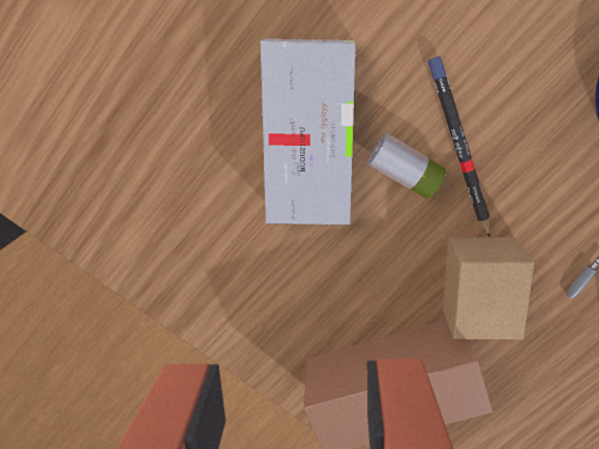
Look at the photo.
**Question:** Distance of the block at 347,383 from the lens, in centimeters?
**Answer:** Approx. 41.7 cm

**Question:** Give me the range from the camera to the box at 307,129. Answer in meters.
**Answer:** Approx. 0.364 m

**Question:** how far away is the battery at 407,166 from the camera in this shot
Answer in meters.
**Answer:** Approx. 0.377 m

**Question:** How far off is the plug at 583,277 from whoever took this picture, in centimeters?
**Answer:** Approx. 41.8 cm

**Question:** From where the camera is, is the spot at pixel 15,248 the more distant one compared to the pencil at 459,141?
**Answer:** Yes

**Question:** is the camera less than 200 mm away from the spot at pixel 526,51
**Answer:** No

